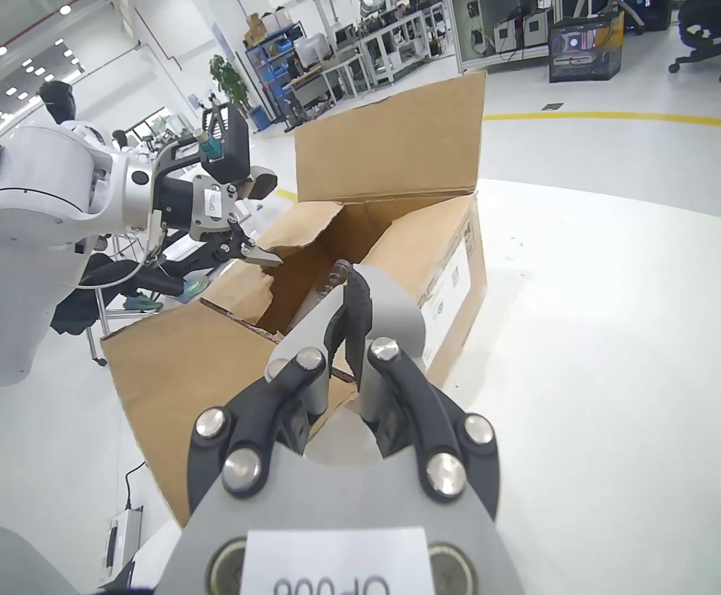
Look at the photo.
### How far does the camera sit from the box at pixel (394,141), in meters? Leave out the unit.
0.342

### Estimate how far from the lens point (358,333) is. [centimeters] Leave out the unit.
10.7

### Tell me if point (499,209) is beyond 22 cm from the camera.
yes

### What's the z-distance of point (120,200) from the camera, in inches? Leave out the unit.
9.8

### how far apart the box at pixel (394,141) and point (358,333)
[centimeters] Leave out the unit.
31.6

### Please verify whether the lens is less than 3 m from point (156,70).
no

